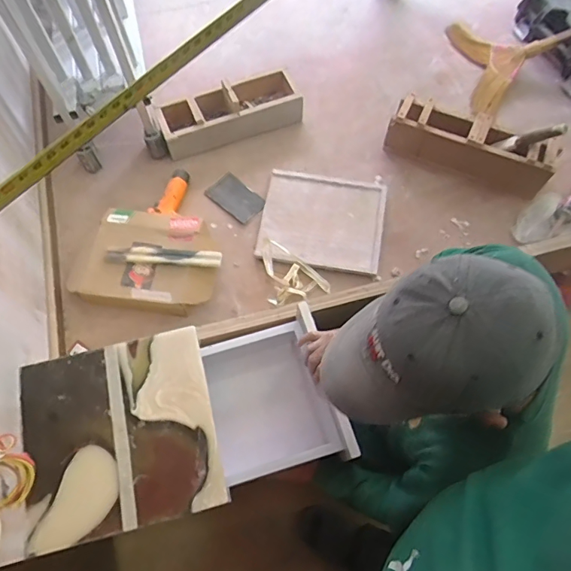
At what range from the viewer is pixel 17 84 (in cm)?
125.5

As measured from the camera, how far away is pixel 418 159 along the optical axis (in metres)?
1.303

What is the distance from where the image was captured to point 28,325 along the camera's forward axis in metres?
0.982

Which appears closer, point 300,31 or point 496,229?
point 496,229

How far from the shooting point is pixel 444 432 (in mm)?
667

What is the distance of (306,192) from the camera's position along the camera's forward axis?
128.2 centimetres

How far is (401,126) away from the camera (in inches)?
49.05

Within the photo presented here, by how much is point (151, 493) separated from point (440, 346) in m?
0.630

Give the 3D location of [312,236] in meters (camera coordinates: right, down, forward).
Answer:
(0.073, -0.132, 1.220)

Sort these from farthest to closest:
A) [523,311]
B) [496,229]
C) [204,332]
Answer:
[496,229] > [204,332] > [523,311]

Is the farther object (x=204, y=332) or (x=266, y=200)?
(x=266, y=200)

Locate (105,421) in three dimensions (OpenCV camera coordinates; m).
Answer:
(-0.353, 0.267, 0.864)

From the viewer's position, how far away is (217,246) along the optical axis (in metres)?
1.199

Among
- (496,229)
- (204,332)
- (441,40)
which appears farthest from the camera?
(441,40)

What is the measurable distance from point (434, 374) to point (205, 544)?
3.620 ft

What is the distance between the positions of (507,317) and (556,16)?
1.404 metres

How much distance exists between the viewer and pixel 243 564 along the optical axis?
1.252 metres

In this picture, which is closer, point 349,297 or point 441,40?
point 349,297

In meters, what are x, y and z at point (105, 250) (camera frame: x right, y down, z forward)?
(-0.456, -0.088, 1.131)

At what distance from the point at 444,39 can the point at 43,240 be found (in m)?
1.365

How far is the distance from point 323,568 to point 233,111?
127.4cm

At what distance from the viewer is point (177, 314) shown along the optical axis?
1126mm

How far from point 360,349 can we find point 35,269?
89.2cm
